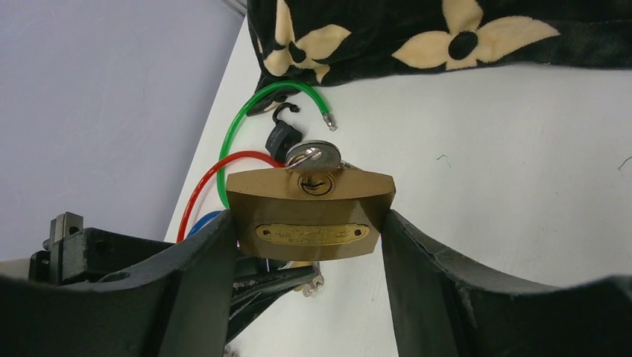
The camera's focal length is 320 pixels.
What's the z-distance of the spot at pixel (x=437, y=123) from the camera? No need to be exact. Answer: 0.34 meters.
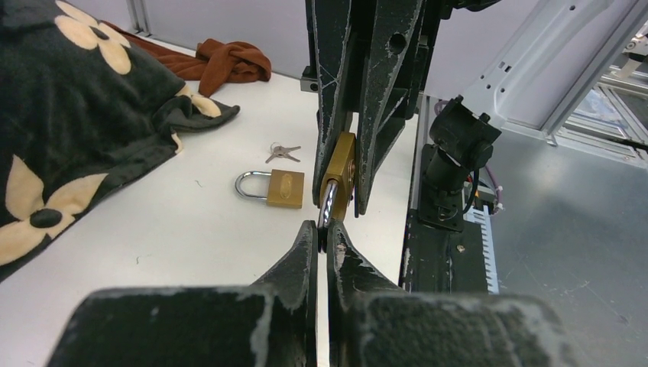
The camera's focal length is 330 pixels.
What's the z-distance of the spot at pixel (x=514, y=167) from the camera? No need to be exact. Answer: 0.64 meters.
